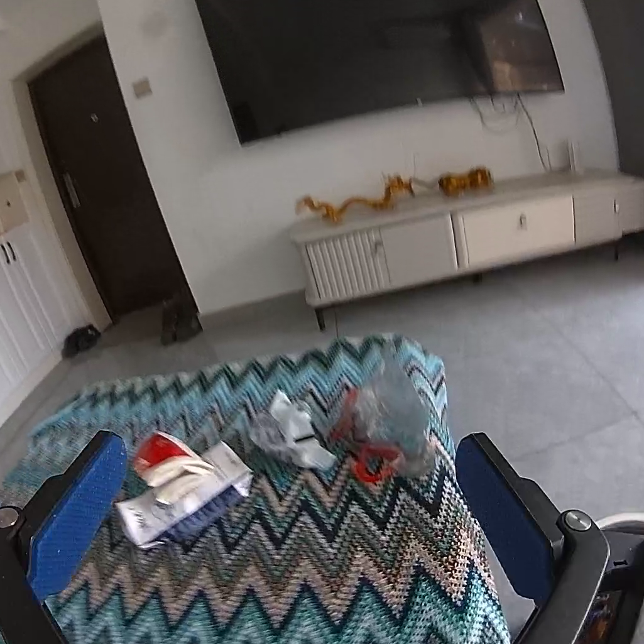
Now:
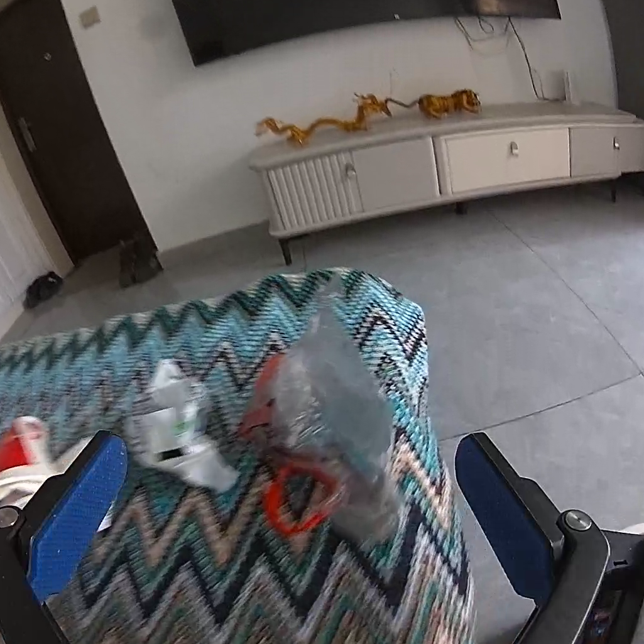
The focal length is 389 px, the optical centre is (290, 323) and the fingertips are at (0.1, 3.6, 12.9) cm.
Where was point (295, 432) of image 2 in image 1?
[371, 428]
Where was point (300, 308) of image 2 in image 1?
[361, 362]
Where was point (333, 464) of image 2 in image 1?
[394, 445]
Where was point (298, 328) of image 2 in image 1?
[360, 374]
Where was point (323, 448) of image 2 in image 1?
[387, 438]
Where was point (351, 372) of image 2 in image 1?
[404, 392]
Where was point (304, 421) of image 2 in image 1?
[375, 422]
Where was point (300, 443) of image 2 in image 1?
[373, 436]
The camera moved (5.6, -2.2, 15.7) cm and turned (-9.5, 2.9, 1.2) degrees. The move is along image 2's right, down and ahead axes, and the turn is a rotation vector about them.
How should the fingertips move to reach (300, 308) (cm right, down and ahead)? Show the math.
Same point in image 1: (361, 362)
Lens distortion: small
With the camera's turn undone = (361, 362) rotated by (9.5, -2.9, -1.2) degrees = (341, 296)
Disparity in x = 341 - 300 = 41 px
Pixels from centre = 341 - 290 = 51 px
Depth = (focal length · move right - pixels from centre · move ahead) / disparity = (389 · 5.6 - 51 · 15.7) / 41 = (2178.4 - 800.7) / 41 = 1377.7 / 41 = 33.6 cm
Right of the camera = (x - centre x) · depth / focal length = (300 - 290) · 33.6 / 389 = 0.9 cm
Down from the camera = (y - centre y) · depth / focal length = (308 - 323) · 33.6 / 389 = -1.3 cm
From the fingertips = (right, down, depth) - fingertips = (0.9, -1.3, 33.6) - (0.1, 3.6, 12.9) = (0.8, -4.9, 20.7) cm
If I closed now, would that point be between the fingertips? no
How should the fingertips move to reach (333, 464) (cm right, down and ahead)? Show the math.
Same point in image 1: (394, 445)
Lens distortion: small
With the camera's turn undone = (394, 445) rotated by (9.5, -2.9, -1.2) degrees = (372, 374)
Disparity in y = 374 - 464 = -90 px
Pixels from centre = 374 - 323 = 51 px
Depth = (focal length · move down - pixels from centre · move ahead) / disparity = (389 · (-2.2) - 51 · 15.7) / (-90) = (-855.8 - 800.7) / (-90) = -1656.5 / (-90) = 18.4 cm
Right of the camera ≈ 2.1 cm
Down from the camera ≈ 7.0 cm
From the fingertips = (right, down, depth) - fingertips = (2.1, 7.0, 18.4) - (0.1, 3.6, 12.9) = (2.0, 3.4, 5.5) cm
If I closed now, would that point be between the fingertips? no
